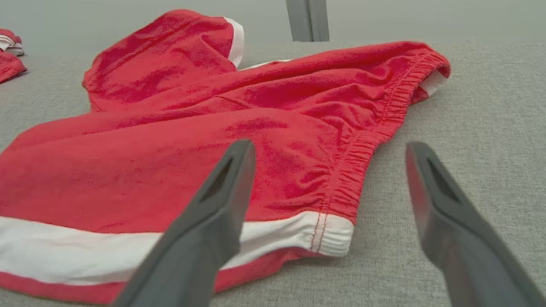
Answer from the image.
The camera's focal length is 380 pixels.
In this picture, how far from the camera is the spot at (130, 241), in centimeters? About 21.2 centimeters.
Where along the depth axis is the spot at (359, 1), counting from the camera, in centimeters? About 66.3 centimeters.
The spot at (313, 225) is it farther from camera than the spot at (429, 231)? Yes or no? Yes.
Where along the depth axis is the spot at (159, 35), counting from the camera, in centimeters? About 35.0 centimeters.
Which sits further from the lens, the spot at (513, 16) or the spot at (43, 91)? The spot at (513, 16).
